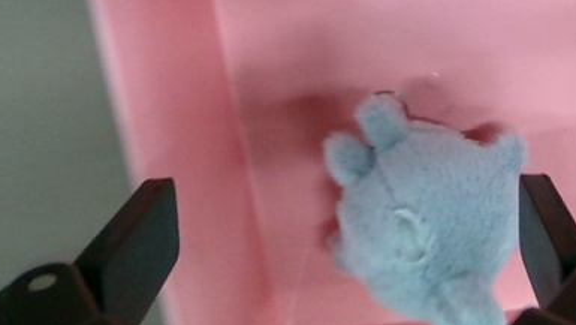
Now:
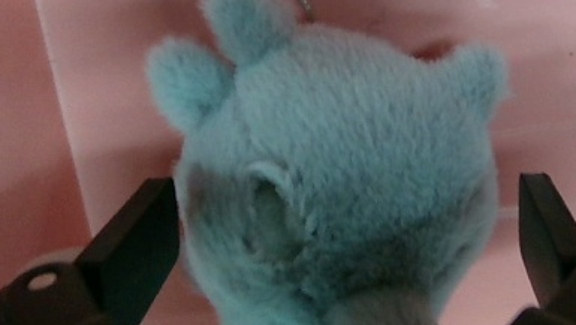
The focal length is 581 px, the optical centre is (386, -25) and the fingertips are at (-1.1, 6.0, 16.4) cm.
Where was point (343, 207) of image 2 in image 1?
[446, 233]
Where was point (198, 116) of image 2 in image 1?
[355, 178]
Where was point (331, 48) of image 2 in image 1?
[431, 142]
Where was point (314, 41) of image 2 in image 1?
[421, 136]
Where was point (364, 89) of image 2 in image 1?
[453, 167]
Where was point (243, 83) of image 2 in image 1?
[382, 161]
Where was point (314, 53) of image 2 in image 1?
[423, 145]
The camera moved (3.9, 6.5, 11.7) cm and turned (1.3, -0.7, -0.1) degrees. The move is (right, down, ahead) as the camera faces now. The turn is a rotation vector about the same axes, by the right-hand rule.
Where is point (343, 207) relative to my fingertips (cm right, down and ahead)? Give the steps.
In image 1: (446, 233)
Lens distortion: small
Without the rotation = (446, 233) rotated by (-1.3, 0.7, 0.1) degrees = (453, 249)
Shift in x = 453 − 343 = 110 px
Pixels from centre = 453 − 386 = 67 px
Depth = (focal length × move right − pixels from centre × move ahead) ÷ shift = (581 × 3.9 − 67 × 11.7) ÷ 110 = (2265.9 − 783.9) ÷ 110 = 1482 ÷ 110 = 13.5 cm
Right of the camera = (x − centre x) × depth ÷ focal length = (343 − 386) × 13.5 ÷ 581 = -1.0 cm
Down from the camera = (y − centre y) × depth ÷ focal length = (207 − (-25)) × 13.5 ÷ 581 = 5.4 cm
From the fingertips = (right, down, depth) − fingertips = (-1.0, 5.4, 13.5) − (-1.1, 6.0, 16.4) = (0.1, -0.6, -2.9) cm
Between the fingers? maybe
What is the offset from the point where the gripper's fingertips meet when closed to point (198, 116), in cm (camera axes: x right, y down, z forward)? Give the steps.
In image 1: (355, 178)
Lens distortion: small
Without the rotation = (355, 178) rotated by (-1.3, 0.7, 0.1) degrees = (362, 193)
Shift in x = 362 − 198 = 164 px
Pixels from centre = 362 − 386 = -24 px
Depth = (focal length × move right − pixels from centre × move ahead) ÷ shift = (581 × 3.9 − (-24) × 11.7) ÷ 164 = (2265.9 − (-280.8)) ÷ 164 = 2546.7 ÷ 164 = 15.5 cm
Right of the camera = (x − centre x) × depth ÷ focal length = (198 − 386) × 15.5 ÷ 581 = -5.0 cm
Down from the camera = (y − centre y) × depth ÷ focal length = (116 − (-25)) × 15.5 ÷ 581 = 3.8 cm
From the fingertips = (right, down, depth) − fingertips = (-5.0, 3.8, 15.5) − (-1.1, 6.0, 16.4) = (-3.9, -2.2, -0.9) cm
Between the fingers? no
